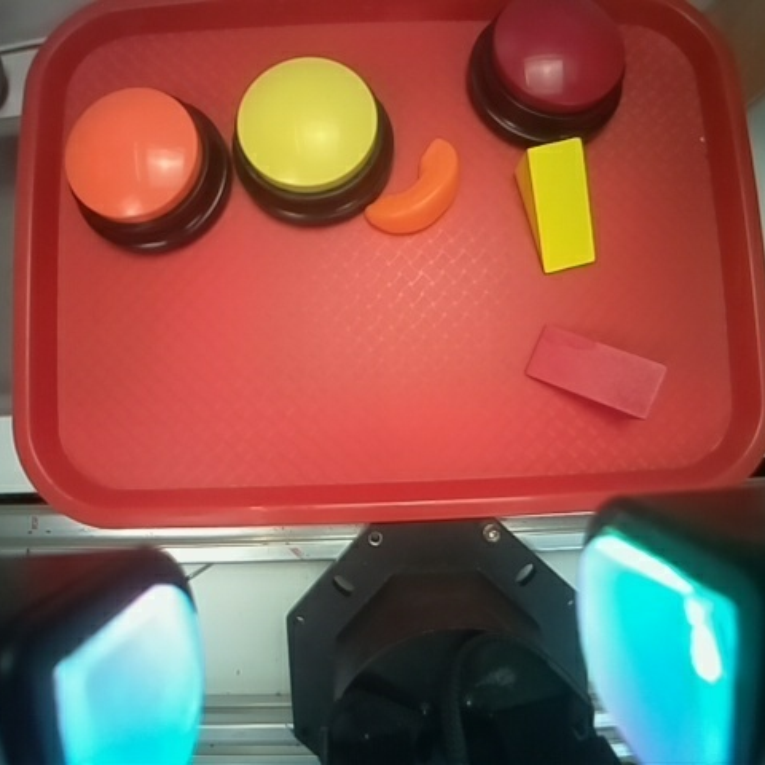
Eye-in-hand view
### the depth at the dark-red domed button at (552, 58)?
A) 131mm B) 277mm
B) 277mm

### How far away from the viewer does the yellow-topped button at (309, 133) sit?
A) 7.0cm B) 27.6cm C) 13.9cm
B) 27.6cm

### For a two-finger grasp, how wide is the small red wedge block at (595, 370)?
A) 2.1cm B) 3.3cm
B) 3.3cm

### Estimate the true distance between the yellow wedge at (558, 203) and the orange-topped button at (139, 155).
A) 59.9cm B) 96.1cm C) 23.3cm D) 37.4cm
C) 23.3cm

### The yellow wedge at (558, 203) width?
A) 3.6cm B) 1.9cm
A) 3.6cm

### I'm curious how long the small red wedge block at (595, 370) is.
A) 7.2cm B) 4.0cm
A) 7.2cm

